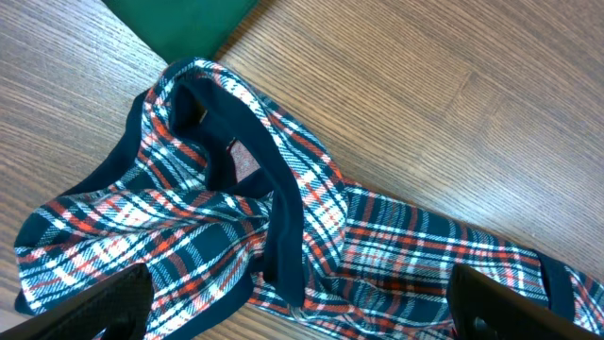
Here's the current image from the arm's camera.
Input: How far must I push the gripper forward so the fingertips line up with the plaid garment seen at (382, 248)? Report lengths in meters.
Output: Approx. 0.115 m
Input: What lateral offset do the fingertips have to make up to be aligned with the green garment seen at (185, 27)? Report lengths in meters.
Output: 0.070 m to the left
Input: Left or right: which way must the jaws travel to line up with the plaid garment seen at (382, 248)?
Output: Right
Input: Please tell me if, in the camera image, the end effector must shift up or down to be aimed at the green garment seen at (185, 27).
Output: Up
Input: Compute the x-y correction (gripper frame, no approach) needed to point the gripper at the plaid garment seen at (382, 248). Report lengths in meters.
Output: 0.063 m to the right, 0.086 m down
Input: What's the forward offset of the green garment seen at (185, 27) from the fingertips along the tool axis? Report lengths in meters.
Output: Approx. 0.130 m
